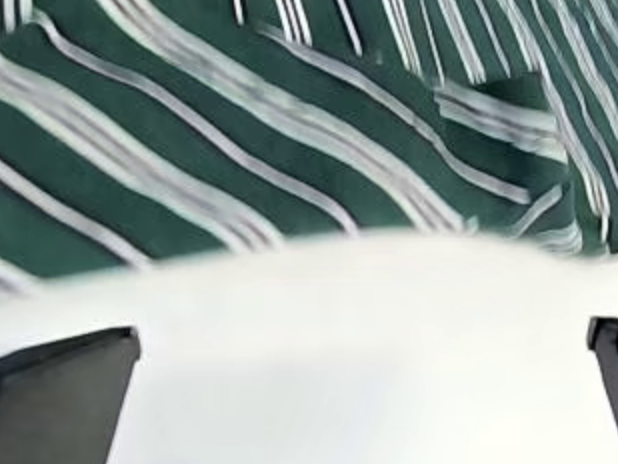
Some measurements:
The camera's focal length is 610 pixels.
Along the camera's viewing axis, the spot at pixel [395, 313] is 16.3 centimetres out.
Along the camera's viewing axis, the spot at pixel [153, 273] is 14.4 centimetres out.
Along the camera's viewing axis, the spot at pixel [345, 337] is 15.4 centimetres out.
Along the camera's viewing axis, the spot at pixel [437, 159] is 19.2 centimetres out.
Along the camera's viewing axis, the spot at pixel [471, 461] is 15.0 centimetres out.
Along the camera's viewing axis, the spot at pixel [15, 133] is 14.1 centimetres out.
